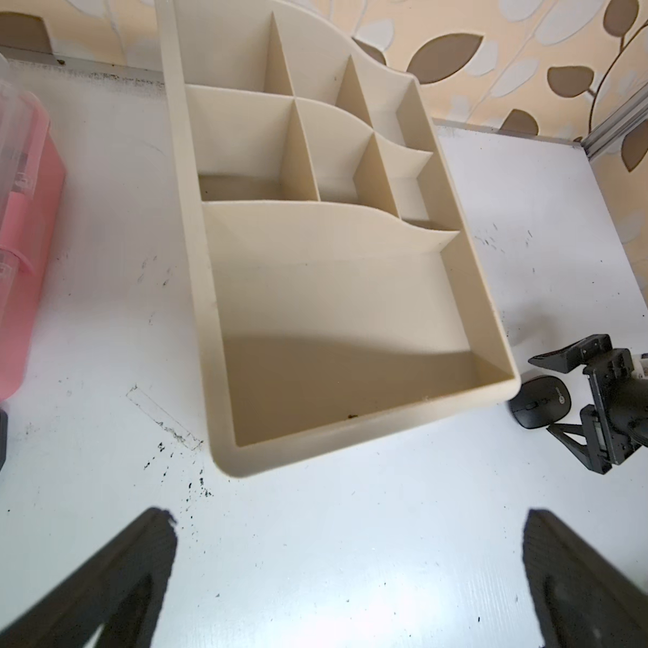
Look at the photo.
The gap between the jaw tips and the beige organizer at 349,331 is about 10.7 cm.
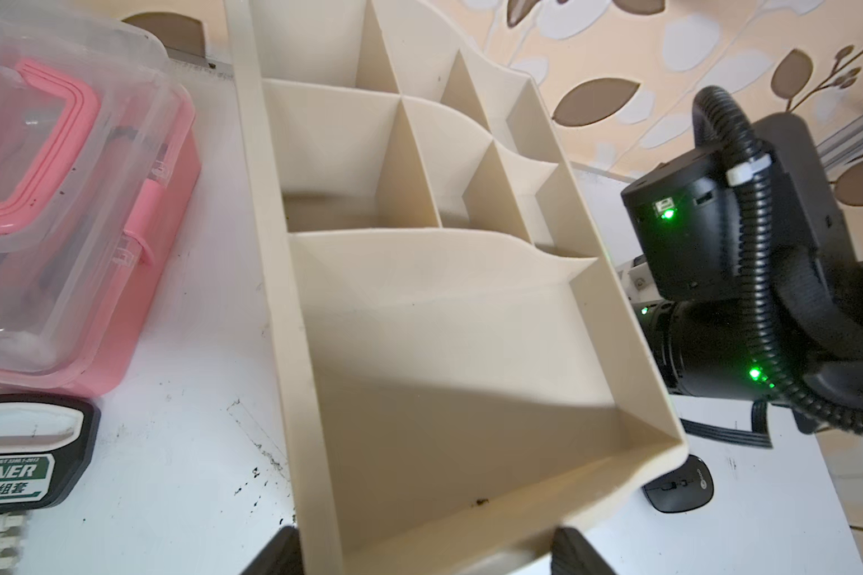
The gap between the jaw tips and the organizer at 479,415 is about 6.6 cm.
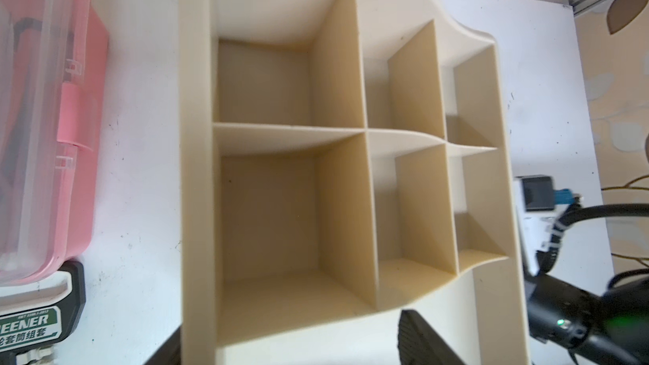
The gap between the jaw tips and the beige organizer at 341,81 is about 9.3 cm.
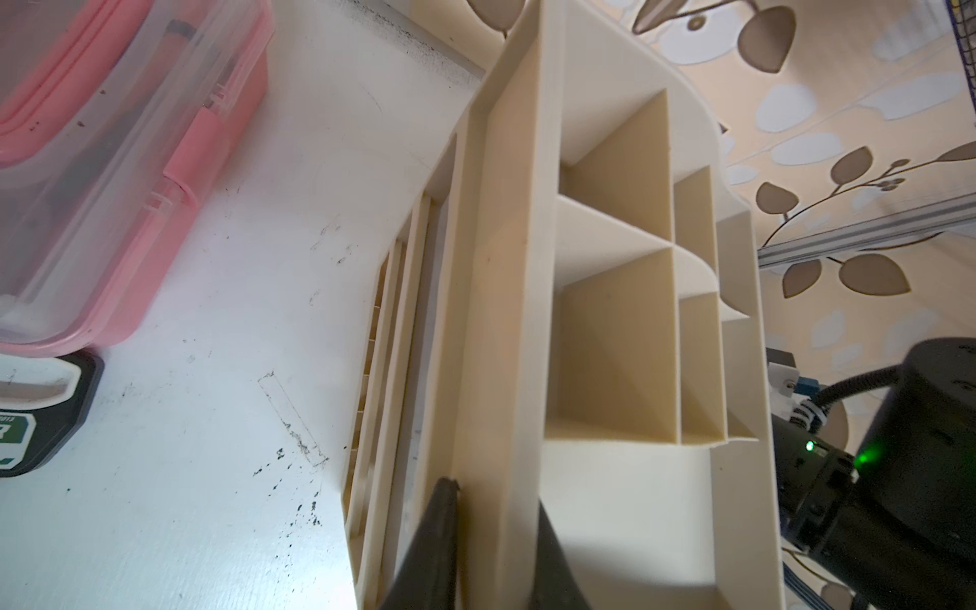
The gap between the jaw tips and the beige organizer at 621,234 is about 9.1 cm.
